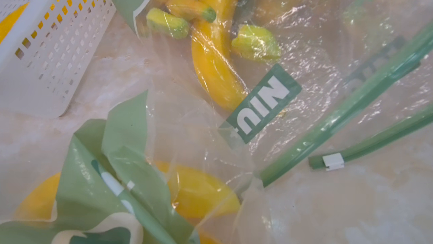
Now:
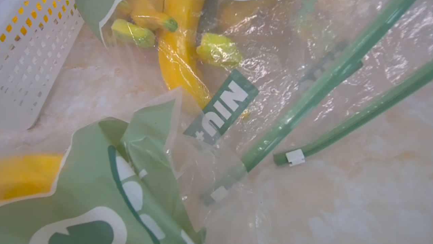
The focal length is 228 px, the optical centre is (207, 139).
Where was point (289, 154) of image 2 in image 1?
[326, 157]
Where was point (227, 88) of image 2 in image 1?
[266, 83]
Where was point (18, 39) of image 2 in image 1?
[54, 26]
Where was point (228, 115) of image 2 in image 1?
[265, 112]
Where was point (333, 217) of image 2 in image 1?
[372, 228]
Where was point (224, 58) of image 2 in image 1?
[265, 52]
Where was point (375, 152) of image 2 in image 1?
[424, 161]
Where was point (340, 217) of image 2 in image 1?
[381, 229]
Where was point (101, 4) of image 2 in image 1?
out of view
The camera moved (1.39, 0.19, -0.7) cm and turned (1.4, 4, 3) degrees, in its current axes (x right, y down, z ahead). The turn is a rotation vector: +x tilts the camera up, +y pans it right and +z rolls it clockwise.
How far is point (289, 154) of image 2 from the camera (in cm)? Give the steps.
Same point in image 1: (326, 157)
Lens distortion: small
Without the rotation = (326, 157) rotated by (-1.4, -4, -3) degrees = (308, 156)
Shift in x = 308 - 289 = 19 px
Pixels from centre = 308 - 207 = 101 px
Depth = (focal length * move right - pixels from centre * move ahead) / shift = (228 * 1.39 - 101 * (-0.7)) / 19 = (316.92 - (-70.7)) / 19 = 387.62 / 19 = 20.4 cm
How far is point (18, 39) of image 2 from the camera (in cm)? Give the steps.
Same point in image 1: (54, 26)
Lens distortion: small, but non-square pixels can throw off triangulation
Depth by eye: about 22.3 cm
